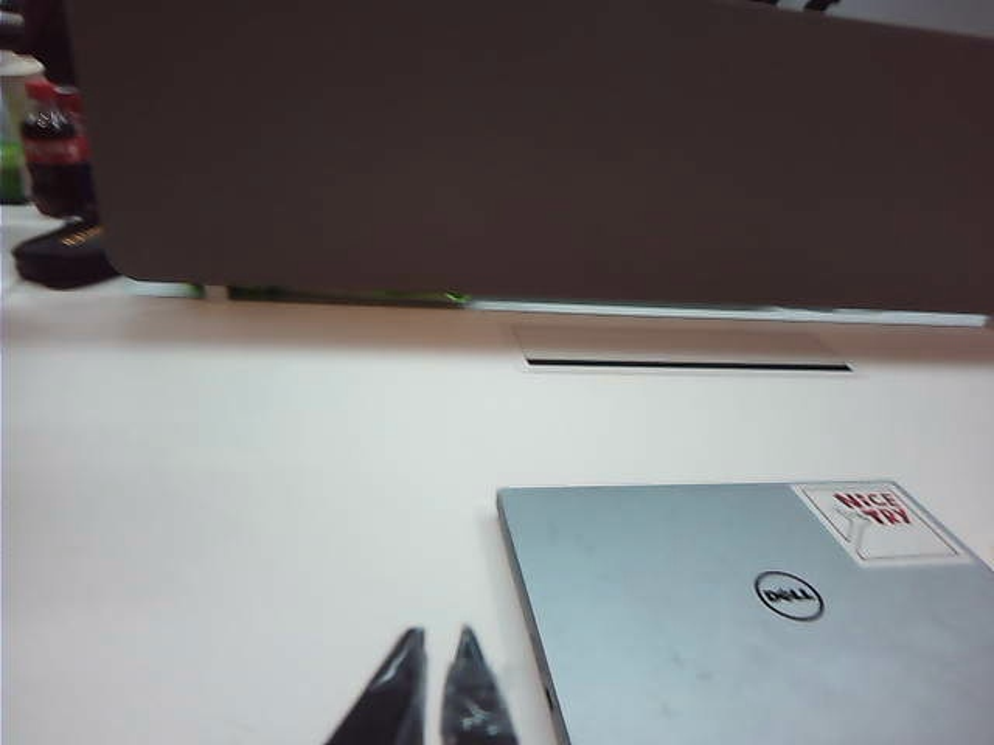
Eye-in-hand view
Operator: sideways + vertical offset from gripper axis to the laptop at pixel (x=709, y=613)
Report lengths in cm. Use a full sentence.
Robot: To line the gripper up with the laptop at pixel (x=709, y=613) in its own frame, it should move 12.4 centimetres to the right and 24.5 centimetres down.
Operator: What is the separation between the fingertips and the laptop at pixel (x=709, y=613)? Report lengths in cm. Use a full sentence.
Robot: From the fingertips, the distance to the laptop at pixel (x=709, y=613) comes to 36.0 centimetres.
